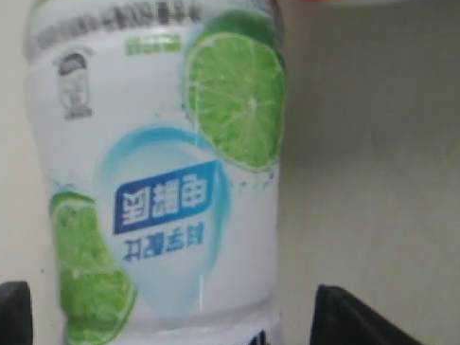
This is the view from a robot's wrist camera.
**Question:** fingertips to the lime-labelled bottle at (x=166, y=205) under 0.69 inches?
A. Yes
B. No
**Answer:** B.

